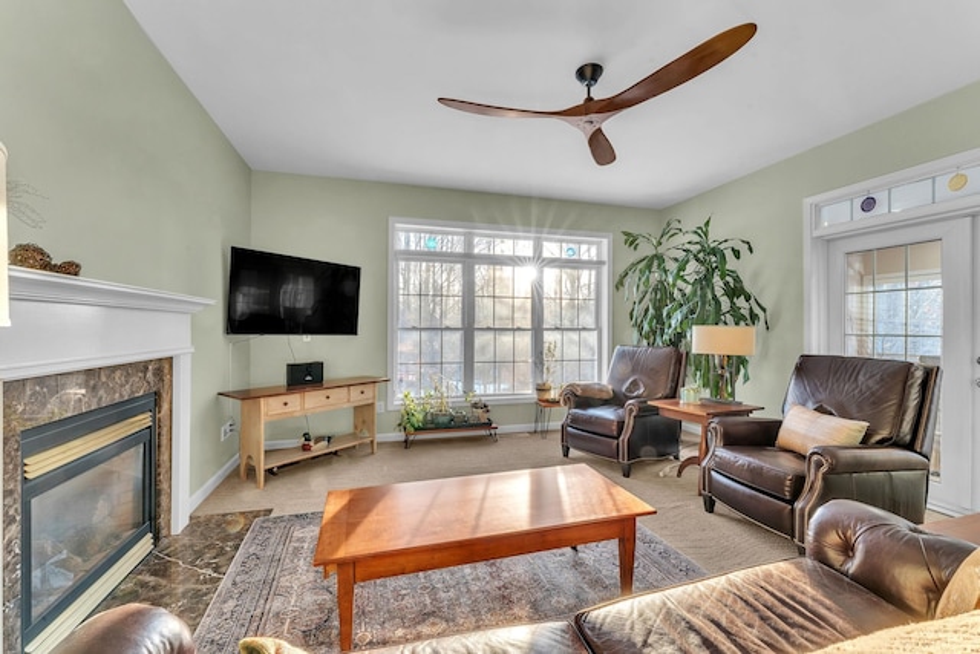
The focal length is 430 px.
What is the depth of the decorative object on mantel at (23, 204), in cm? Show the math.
Edges: (25, 182), (25, 225)
Real size: about 15.0 cm
Size in the image = 225 - 182 = 43 px
Depth = focal length * real size / size in the image = 430 * 15.0 / 43 = 150.0 cm
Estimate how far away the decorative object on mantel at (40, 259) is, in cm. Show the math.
Edges: (8, 253), (81, 266)
Real size: about 23.6 cm
Size in the image = sqrt((81 - 8)^2 + (266 - 253)^2) = 74 px
Depth = focal length * real size / size in the image = 430 * 23.6 / 74 = 137.1 cm
